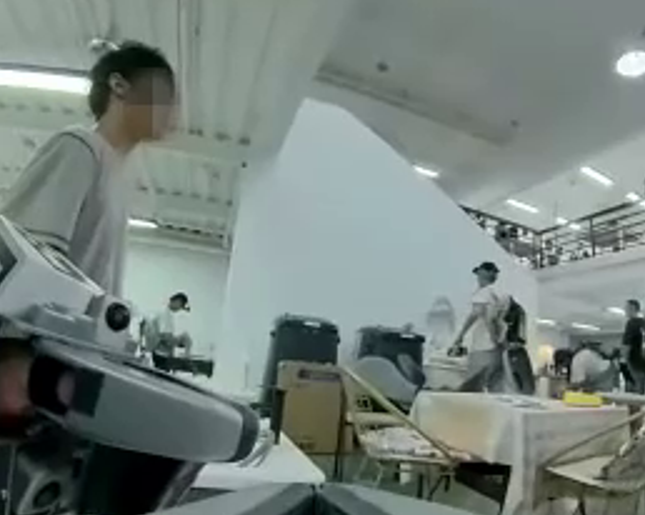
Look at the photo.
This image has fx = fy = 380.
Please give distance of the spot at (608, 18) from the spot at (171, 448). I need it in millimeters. 5662 mm
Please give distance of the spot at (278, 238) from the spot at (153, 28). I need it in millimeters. 1760 mm
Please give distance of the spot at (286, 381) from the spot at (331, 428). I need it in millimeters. 472 mm
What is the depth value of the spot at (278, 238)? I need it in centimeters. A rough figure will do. 311 cm
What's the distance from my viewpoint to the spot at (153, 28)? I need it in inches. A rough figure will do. 80 in
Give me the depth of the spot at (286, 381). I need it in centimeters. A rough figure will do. 263 cm
